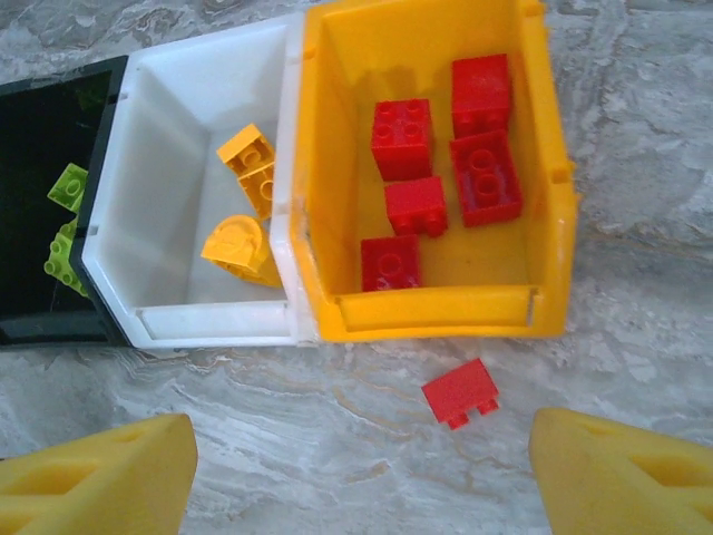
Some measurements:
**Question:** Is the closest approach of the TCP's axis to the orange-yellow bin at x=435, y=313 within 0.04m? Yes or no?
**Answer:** No.

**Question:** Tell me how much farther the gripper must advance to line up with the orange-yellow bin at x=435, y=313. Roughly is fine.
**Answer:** 11cm.

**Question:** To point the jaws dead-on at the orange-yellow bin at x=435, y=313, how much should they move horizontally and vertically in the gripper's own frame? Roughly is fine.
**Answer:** Right by 4cm and down by 4cm.

